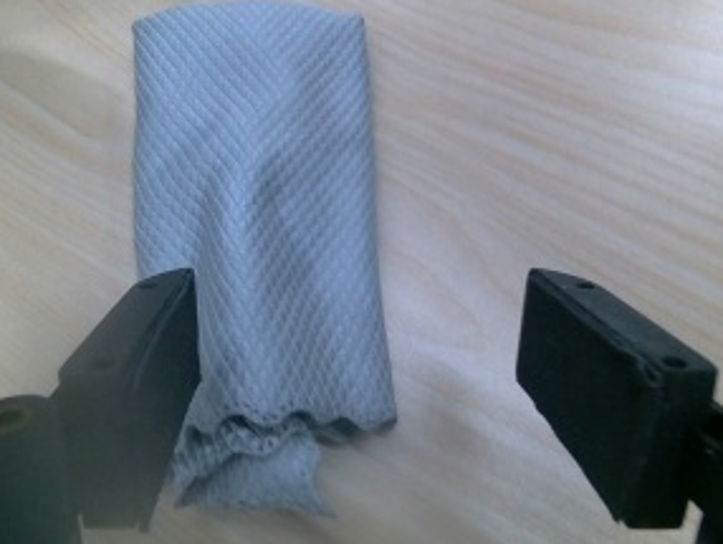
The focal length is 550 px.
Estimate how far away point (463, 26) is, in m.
0.177
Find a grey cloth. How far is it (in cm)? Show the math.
Position in the image: (251, 79)
Endpoints: (140, 268), (372, 249)
Apparent span = sqrt((372 - 140)^2 + (268 - 249)^2) = 233 px
True span: about 6.0 cm
Depth = focal length * true span / apparent span = 550 * 6.0 / 233 = 14.2 cm
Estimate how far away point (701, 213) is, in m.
0.154
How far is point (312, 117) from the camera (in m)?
0.150
